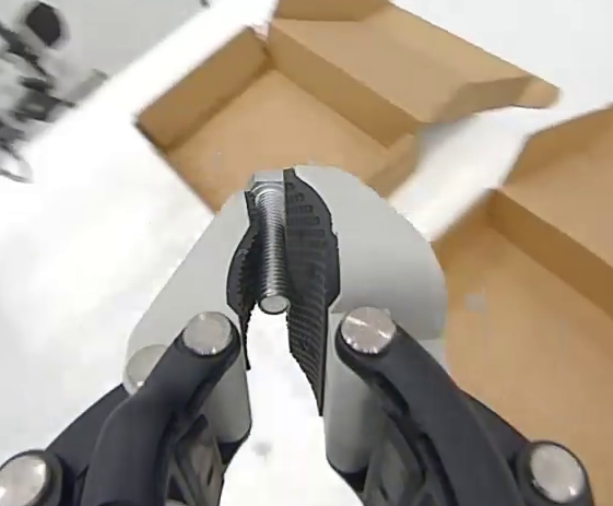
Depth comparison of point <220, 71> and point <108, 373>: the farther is point <220, 71>.
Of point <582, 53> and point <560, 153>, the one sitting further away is point <582, 53>.
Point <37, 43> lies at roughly five hundred sixty-six millimetres from the camera.
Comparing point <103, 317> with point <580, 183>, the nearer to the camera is point <580, 183>.
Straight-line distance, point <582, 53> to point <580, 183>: one thousand one hundred ninety-six millimetres.
